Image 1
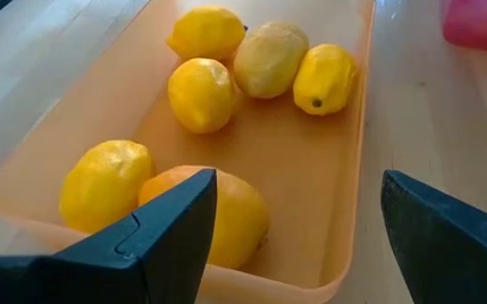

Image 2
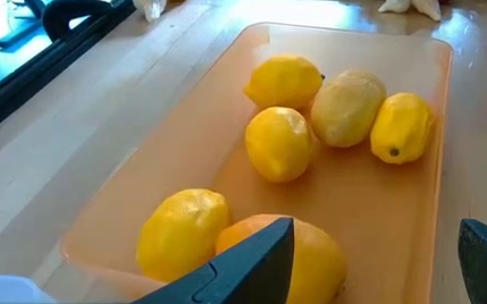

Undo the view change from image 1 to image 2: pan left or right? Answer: Right.
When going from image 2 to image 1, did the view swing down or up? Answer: Down.
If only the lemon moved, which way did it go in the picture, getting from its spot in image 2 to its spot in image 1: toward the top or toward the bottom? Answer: Toward the top.
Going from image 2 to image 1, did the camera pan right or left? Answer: Right.
